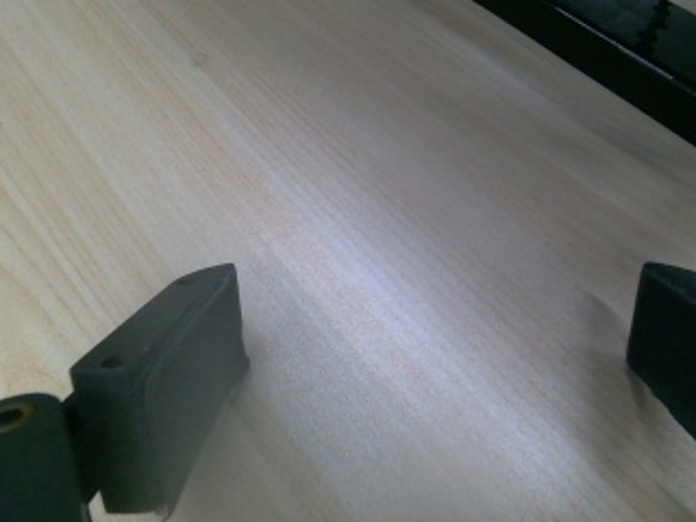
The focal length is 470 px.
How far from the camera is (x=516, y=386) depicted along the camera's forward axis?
96 millimetres

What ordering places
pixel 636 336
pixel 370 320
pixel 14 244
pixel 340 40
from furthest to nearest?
pixel 340 40 > pixel 14 244 > pixel 370 320 > pixel 636 336

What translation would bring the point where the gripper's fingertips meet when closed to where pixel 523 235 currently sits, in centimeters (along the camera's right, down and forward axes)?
(2.3, -1.2, 0.1)

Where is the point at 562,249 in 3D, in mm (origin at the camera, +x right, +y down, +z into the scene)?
(51, -3, 109)

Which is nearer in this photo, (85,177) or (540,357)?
(540,357)

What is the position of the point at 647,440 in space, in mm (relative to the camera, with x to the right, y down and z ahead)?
(59, 36, 88)

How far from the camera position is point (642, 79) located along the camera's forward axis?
0.398 feet

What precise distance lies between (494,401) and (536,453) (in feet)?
0.041

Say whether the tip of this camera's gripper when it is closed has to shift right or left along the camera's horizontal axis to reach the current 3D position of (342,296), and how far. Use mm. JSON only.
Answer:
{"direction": "left", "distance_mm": 21}

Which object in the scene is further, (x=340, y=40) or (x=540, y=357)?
(x=340, y=40)

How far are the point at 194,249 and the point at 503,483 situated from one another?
8.8 cm

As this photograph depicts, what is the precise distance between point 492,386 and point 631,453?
29mm

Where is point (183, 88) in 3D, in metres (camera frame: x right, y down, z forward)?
(-0.049, -0.053, 0.148)

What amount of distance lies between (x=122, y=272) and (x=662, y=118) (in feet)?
0.481

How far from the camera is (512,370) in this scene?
0.320 feet

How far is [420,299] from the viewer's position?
0.108 meters

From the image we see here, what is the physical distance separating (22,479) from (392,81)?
126 millimetres

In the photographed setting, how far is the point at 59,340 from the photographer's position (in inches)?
4.46

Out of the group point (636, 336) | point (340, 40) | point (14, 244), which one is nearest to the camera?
point (636, 336)

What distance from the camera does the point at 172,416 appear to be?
0.215 ft

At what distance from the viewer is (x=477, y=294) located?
0.107m

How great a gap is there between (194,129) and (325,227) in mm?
52

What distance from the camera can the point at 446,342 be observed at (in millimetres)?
102

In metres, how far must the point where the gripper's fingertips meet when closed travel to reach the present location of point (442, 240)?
0.012

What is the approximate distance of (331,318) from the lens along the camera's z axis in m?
0.108

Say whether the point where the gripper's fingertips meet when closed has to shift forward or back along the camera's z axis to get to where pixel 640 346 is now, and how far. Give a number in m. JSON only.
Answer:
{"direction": "back", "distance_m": 0.028}

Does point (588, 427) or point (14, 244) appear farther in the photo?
point (14, 244)
